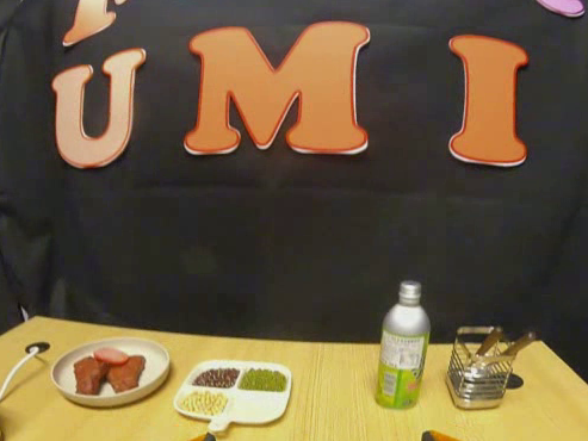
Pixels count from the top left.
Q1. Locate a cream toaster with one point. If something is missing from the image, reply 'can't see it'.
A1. can't see it

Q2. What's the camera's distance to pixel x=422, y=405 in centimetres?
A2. 43.3cm

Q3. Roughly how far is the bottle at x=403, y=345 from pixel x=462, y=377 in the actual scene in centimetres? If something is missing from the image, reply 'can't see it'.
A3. 10.5cm

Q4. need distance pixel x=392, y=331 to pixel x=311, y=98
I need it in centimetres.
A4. 52.0cm

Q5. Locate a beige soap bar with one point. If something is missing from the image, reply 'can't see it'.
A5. can't see it

